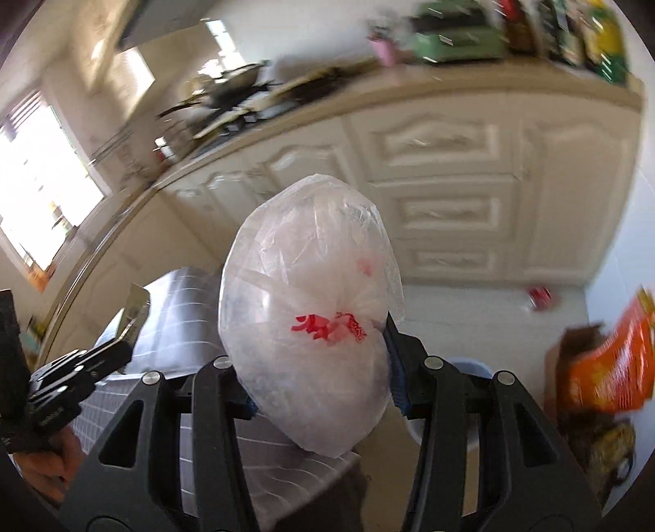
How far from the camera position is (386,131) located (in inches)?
21.70

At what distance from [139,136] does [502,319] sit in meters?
2.541

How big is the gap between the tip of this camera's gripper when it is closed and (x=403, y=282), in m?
0.960

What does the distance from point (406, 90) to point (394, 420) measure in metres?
0.949

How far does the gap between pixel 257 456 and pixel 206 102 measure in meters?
1.209

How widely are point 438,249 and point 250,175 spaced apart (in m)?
0.706

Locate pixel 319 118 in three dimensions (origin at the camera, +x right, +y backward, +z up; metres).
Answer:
(-0.025, -0.586, 0.345)

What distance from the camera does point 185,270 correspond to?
17.22 inches

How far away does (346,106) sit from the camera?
21.00 inches

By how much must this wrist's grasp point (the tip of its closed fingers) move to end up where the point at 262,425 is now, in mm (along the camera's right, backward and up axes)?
(-83, -122, -177)

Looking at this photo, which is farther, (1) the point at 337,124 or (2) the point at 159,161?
(2) the point at 159,161

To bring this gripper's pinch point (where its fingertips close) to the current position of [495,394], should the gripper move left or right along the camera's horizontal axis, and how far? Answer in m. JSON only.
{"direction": "right", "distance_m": 0.052}

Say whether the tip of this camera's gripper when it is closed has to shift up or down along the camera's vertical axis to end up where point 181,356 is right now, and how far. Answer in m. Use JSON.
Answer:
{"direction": "down", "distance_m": 0.099}

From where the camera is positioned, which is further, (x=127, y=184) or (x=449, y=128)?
(x=127, y=184)

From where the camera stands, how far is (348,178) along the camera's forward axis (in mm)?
715

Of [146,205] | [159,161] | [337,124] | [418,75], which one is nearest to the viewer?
[418,75]

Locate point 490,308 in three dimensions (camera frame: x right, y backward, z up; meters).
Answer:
(0.616, -0.810, -0.215)

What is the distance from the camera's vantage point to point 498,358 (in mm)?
677

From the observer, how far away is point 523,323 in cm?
70.3

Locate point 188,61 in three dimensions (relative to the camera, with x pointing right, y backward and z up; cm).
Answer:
(-86.9, -103.9, 118.5)

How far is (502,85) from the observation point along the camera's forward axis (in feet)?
1.107

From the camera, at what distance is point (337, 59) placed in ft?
2.907

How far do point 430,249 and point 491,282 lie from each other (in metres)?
0.295

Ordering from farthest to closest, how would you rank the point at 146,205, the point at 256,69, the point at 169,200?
the point at 169,200, the point at 146,205, the point at 256,69

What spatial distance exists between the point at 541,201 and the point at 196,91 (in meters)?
1.789

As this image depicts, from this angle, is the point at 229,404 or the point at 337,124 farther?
the point at 337,124

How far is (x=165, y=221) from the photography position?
126.1 cm
